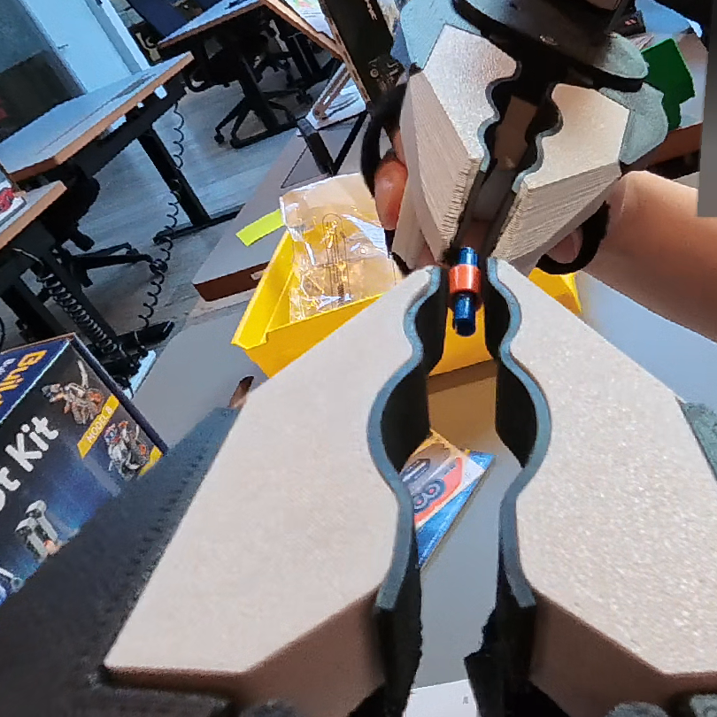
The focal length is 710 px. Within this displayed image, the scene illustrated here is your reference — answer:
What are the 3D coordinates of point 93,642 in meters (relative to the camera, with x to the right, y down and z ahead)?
(-0.023, 0.026, 0.073)

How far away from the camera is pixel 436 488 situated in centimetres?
53.6

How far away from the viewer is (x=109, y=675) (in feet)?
0.23

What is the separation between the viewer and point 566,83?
22.1cm

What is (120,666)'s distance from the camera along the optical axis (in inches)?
2.77

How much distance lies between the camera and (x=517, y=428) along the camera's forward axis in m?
0.10

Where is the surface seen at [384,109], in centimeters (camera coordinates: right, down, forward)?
(1.1, -7.9, 22.3)

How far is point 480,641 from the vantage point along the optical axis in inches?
16.59

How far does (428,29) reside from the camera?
21.0 cm

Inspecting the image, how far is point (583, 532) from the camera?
0.07 m

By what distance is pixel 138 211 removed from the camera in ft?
15.08
